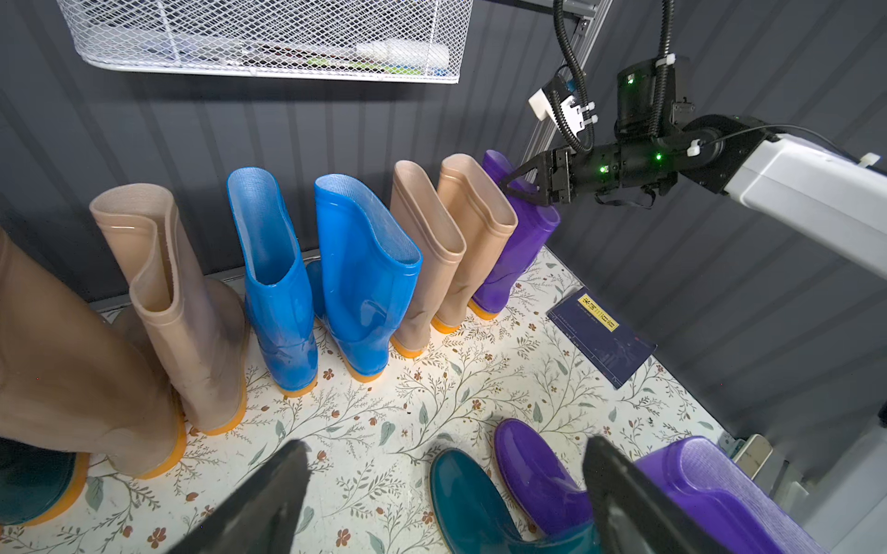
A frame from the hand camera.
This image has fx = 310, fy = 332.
If the image were wrongly displayed as its mirror image, which way would one look from the wall-side beige boot at (189, 308) to find the glossy dark teal rubber boot at (478, 529), left or right? left
If the wall-side beige boot at (189, 308) were knocked straight sideways toward the farther of the photo's left and right edges, which edge would it head for, right or left? right
If the bright blue rain boot at (278, 289) were nudged slightly rightward in the image, would it get farther sideways from the glossy dark teal rubber boot at (478, 529)? no
